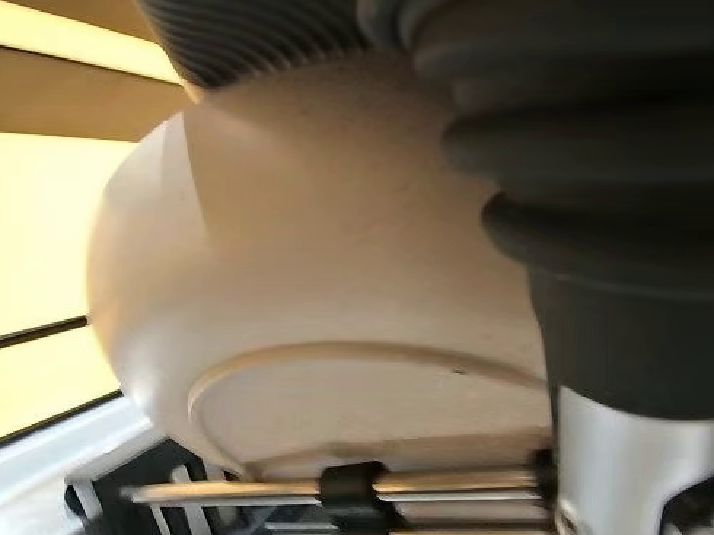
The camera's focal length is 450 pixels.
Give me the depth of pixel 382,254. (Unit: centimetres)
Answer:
The depth is 9.8 centimetres.
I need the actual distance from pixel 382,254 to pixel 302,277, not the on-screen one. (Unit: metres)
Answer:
Straight line: 0.019 metres.
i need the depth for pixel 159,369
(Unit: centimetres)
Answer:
12.7 centimetres.
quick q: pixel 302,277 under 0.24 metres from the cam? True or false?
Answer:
True.
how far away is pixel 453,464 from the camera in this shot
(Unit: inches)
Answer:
Close to 4.8 inches.
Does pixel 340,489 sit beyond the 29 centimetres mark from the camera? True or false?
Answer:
False.
